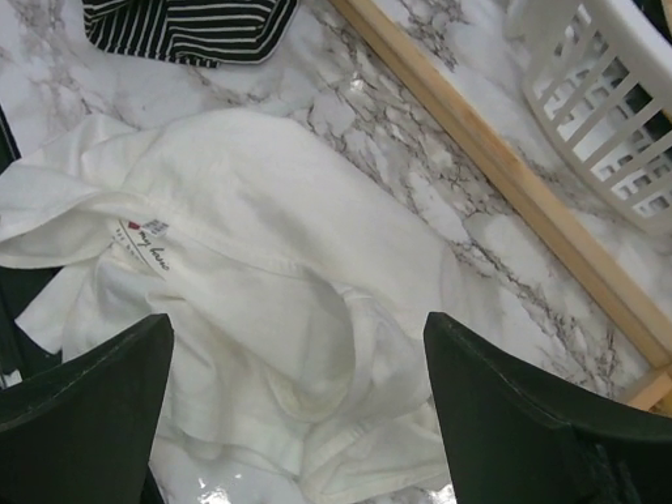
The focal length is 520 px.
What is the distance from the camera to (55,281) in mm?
389

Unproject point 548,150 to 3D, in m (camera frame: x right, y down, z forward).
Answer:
(0.185, -0.088, 0.454)

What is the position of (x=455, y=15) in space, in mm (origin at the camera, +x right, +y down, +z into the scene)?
(114, -226, 493)

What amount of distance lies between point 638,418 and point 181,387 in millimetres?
298

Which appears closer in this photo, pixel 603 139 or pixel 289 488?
pixel 289 488

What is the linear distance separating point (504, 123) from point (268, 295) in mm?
272

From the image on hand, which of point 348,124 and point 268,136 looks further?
point 348,124

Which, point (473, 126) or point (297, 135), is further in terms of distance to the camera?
point (473, 126)

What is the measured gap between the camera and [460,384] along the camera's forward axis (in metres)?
0.11

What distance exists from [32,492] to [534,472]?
75 mm

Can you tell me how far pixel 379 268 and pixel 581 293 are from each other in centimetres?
19.6

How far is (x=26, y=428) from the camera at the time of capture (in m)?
0.07

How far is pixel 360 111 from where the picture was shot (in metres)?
0.46

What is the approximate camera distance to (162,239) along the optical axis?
1.137 feet

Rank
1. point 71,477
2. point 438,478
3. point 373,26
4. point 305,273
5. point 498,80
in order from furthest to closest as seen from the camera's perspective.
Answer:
point 498,80 > point 373,26 > point 438,478 > point 305,273 > point 71,477

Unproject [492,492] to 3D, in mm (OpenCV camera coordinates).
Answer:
(29, 44, 94)

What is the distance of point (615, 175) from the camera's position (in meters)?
0.40

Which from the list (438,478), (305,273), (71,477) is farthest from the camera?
(438,478)

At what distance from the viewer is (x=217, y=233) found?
0.34 m

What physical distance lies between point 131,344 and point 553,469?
0.09m

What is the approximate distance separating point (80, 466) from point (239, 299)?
24.3cm

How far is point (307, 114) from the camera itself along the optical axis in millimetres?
454

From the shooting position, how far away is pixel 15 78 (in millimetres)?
451
